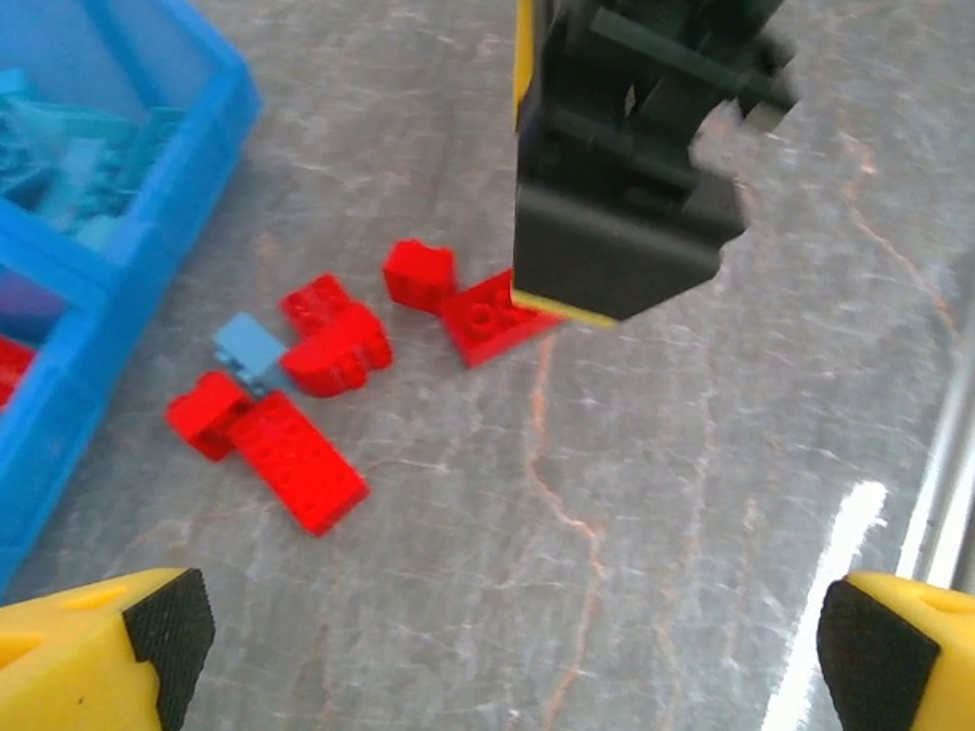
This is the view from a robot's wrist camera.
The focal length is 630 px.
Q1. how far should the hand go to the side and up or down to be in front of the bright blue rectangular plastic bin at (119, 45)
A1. left 21 cm, up 8 cm

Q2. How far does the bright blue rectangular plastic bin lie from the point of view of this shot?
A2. approx. 34 cm

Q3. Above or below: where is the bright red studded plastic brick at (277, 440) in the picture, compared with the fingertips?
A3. above

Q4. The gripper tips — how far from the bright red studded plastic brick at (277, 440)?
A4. approx. 22 cm

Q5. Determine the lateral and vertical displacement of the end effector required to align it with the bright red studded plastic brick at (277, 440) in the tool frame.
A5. left 11 cm, down 8 cm

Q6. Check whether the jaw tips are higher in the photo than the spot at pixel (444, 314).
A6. no

